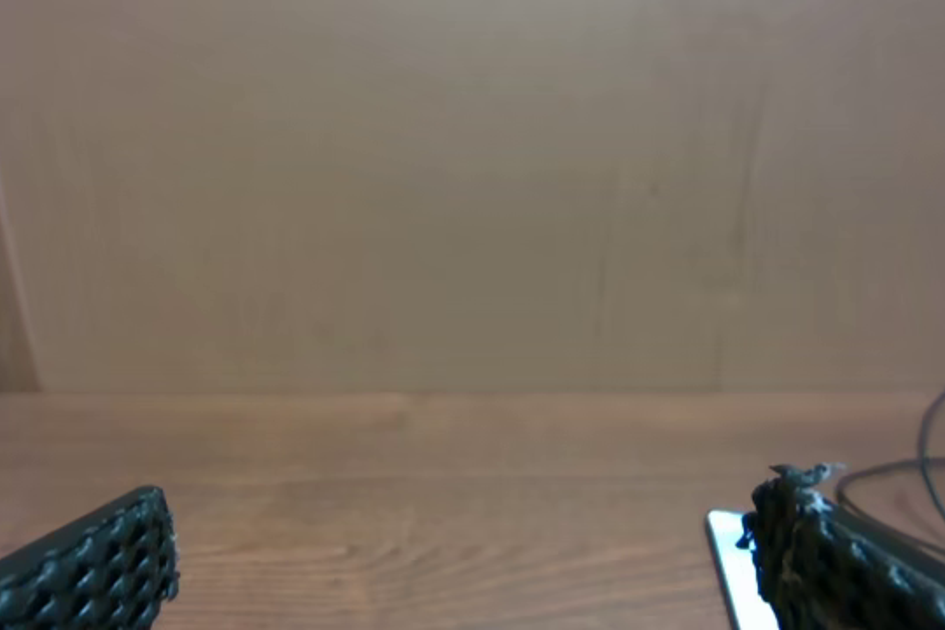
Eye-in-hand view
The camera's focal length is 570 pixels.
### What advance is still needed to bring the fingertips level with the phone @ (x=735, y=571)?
8.2 in.

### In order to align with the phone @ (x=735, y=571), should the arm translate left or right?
Right.

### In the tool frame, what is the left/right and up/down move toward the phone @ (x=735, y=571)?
8.0 in right, then 10.4 in down.

